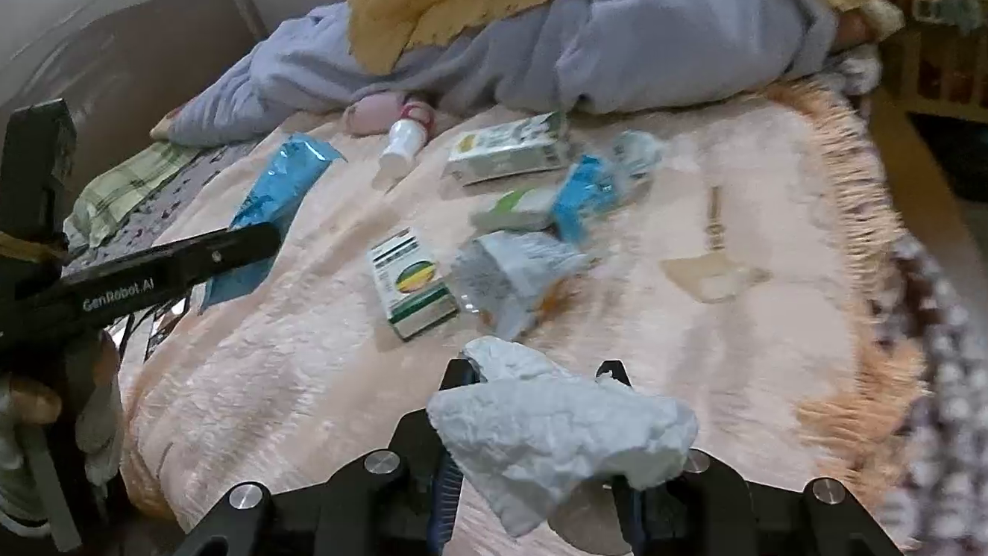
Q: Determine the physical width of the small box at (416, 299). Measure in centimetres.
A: Roughly 4.9 cm
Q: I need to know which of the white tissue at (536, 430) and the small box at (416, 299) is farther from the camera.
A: The small box
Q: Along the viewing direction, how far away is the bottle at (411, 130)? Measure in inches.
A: Roughly 21.0 in
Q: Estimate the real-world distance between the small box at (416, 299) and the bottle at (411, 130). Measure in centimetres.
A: Roughly 29.3 cm
